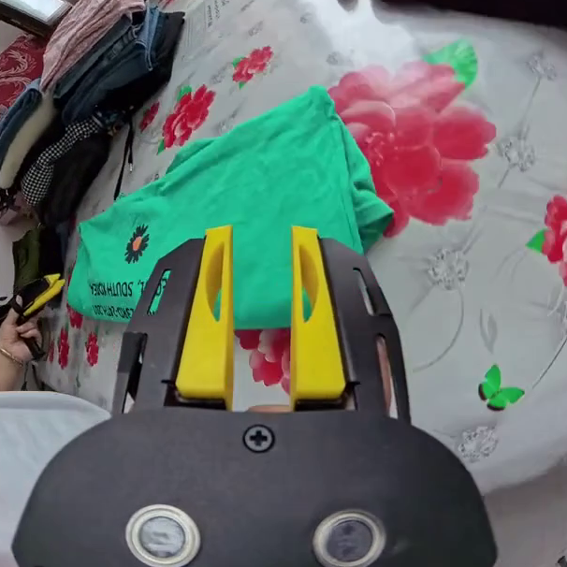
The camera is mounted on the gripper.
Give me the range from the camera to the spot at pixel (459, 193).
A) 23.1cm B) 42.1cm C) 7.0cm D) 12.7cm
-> A) 23.1cm
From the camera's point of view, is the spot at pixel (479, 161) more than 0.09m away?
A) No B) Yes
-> B) Yes
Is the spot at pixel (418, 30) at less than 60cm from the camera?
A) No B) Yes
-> B) Yes
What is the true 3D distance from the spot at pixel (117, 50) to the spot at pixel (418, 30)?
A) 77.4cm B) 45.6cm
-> A) 77.4cm
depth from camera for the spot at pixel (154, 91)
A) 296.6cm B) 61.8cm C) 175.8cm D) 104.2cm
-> B) 61.8cm
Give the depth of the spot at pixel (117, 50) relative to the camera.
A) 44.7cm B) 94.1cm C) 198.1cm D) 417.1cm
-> A) 44.7cm
